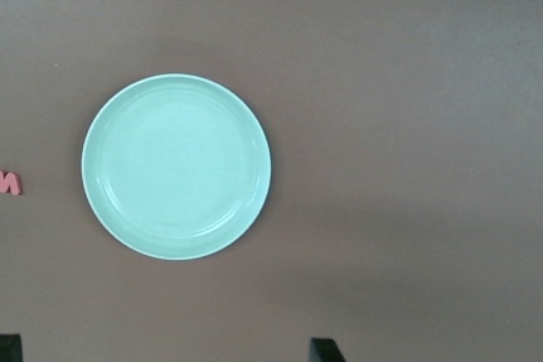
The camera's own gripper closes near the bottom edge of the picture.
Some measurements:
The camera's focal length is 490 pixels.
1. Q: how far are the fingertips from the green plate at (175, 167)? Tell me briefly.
375 millimeters in a straight line.
